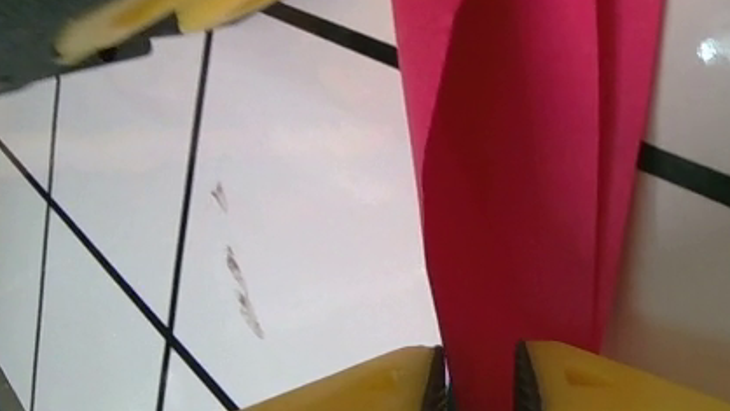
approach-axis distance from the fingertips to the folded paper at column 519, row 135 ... 2.2 centimeters
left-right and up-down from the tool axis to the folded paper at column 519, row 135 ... right: 0.6 centimeters, up: 2.6 centimeters
